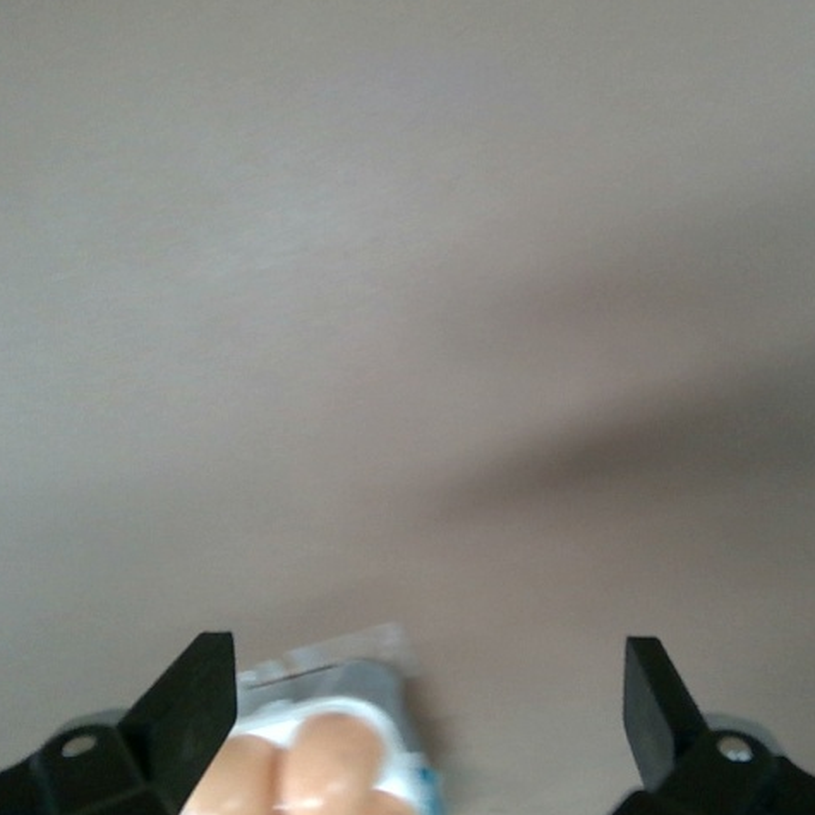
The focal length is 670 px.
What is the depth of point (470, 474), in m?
0.289
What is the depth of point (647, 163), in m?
0.255
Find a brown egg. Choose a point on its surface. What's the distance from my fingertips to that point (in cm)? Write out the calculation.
Where the fingertips would meet: pixel (435, 651), depth ≈ 16.4 cm
Brown egg: pixel (328, 771), depth ≈ 27.1 cm
Forward = object depth - fingertip depth = 27.1 - 16.4 = 10.7 cm
Right of the fingertips ≈ -5.1 cm
Down from the fingertips ≈ 8.9 cm
Straight-line distance = √(forward² + right² + down²) = √(10.7² + (-5.1)² + 8.9²) = 14.8 cm
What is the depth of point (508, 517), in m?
0.292
